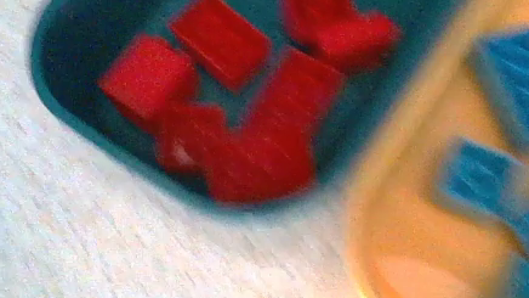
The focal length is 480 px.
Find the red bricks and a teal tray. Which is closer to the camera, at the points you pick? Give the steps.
Red bricks: at (219, 38), depth: about 26.2 cm
Teal tray: at (64, 44), depth: about 23.6 cm
Compare the depths: 23.6 < 26.2
Closer to the camera: teal tray
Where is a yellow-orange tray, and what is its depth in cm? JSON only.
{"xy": [398, 239], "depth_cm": 24.6}
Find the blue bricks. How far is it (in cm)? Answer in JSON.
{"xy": [525, 80], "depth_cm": 24.4}
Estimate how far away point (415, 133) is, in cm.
25.8
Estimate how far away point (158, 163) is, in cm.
26.2
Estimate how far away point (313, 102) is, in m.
0.246
